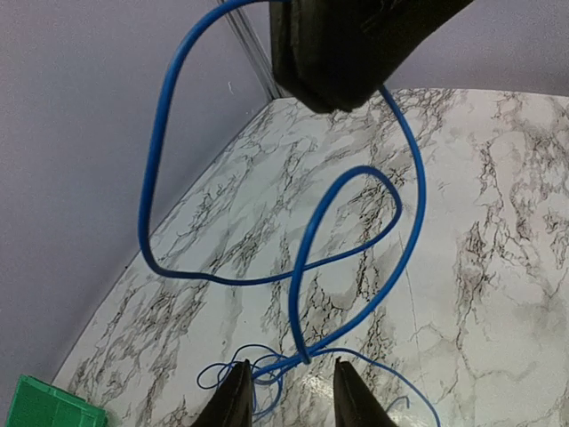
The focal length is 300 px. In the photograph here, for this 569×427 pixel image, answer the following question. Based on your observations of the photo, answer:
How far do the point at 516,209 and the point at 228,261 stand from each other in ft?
1.15

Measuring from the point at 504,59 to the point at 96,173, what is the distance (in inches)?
28.72

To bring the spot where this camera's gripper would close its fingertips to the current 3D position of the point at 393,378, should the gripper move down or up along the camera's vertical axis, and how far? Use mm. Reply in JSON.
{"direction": "down", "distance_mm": 77}

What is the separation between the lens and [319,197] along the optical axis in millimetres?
394

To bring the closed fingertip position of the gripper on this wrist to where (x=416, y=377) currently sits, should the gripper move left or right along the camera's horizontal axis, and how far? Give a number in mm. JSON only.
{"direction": "right", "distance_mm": 101}

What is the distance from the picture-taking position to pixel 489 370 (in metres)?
0.18

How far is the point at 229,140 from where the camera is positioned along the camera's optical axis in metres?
0.66

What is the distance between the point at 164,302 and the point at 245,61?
56.8cm

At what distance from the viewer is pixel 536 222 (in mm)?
236

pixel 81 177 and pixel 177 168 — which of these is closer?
pixel 81 177

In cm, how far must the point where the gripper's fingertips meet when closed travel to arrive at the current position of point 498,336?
20.3

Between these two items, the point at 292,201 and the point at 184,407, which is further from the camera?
the point at 292,201

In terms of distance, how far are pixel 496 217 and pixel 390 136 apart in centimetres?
20.9

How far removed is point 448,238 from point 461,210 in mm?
41

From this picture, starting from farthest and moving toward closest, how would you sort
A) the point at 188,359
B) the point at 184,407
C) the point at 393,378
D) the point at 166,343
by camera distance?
1. the point at 166,343
2. the point at 188,359
3. the point at 184,407
4. the point at 393,378

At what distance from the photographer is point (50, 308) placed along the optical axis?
0.39 metres

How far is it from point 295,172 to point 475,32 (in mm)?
402

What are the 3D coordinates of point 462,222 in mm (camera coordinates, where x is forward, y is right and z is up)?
(279, 181, -3)

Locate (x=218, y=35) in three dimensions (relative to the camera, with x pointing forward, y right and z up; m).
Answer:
(0.575, -0.161, 0.414)

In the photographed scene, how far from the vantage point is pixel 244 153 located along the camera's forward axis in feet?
1.84

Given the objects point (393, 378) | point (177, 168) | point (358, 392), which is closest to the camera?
point (358, 392)

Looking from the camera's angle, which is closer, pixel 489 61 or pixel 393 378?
pixel 393 378

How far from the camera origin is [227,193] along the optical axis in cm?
49.2

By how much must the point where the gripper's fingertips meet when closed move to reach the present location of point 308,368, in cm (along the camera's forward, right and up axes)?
(15.6, 1.5, -8.2)

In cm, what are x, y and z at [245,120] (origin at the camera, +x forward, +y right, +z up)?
(68.8, -10.6, 23.7)

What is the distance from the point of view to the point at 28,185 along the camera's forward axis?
1.126ft

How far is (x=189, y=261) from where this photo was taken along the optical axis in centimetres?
41.7
